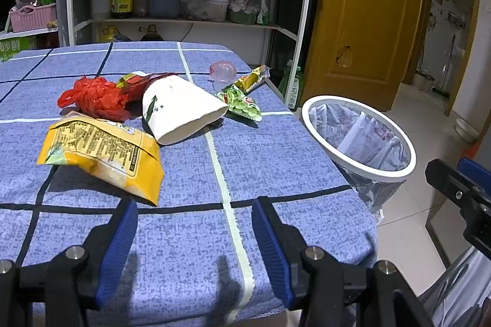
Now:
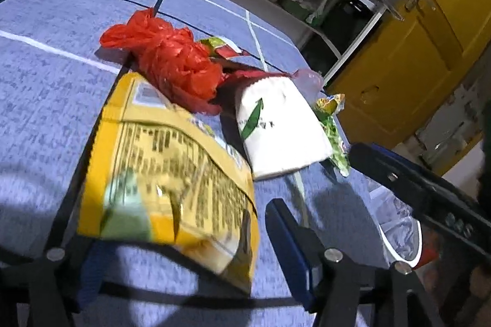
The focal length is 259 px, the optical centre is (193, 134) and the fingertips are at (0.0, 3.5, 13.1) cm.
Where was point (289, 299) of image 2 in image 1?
[197, 207]
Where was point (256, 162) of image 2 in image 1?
[156, 131]
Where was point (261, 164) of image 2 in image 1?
[158, 131]
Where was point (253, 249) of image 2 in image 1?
[150, 175]
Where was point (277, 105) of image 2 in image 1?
[166, 94]
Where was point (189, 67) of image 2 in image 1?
[99, 96]
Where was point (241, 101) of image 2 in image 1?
[143, 102]
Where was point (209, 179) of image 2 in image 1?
[100, 138]
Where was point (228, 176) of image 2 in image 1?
[117, 136]
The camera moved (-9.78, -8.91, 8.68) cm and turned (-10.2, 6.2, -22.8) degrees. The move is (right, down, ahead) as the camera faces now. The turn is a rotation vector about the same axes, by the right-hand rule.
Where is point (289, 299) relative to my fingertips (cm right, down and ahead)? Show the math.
In image 1: (197, 207)
Lens distortion: too large to triangulate
Depth by eye ≈ 13.1 cm
Right of the camera ≈ 6.1 cm
Down from the camera ≈ 10.5 cm
Offset = (right, down, depth) - fingertips = (6.1, 10.5, 13.1) - (0.0, 3.5, 13.1) = (6.1, 7.0, 0.0) cm
If I closed now, would that point be between the fingertips? no
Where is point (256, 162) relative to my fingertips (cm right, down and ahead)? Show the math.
In image 1: (156, 131)
Lens distortion: small
Without the rotation = (156, 131) rotated by (10.2, -6.2, 22.8) degrees = (140, 64)
Disparity in x = 140 - 256 = -116 px
Pixels from centre = 140 - 193 = -53 px
Depth = (focal length · move right - pixels from centre · move ahead) / disparity = (259 · (-9.78) - (-53) · 8.68) / (-116) = (-2533.02 - (-460.04)) / (-116) = -2072.98 / (-116) = 17.9 cm
Right of the camera = (x - centre x) · depth / focal length = (256 - 193) · 17.9 / 259 = 4.4 cm
Down from the camera = (y - centre y) · depth / focal length = (162 - 134) · 17.9 / 259 = 1.9 cm
Offset = (right, down, depth) - fingertips = (4.4, 1.9, 17.9) - (0.0, 3.5, 13.1) = (4.4, -1.6, 4.8) cm
If I closed now, would that point be between the fingertips? no
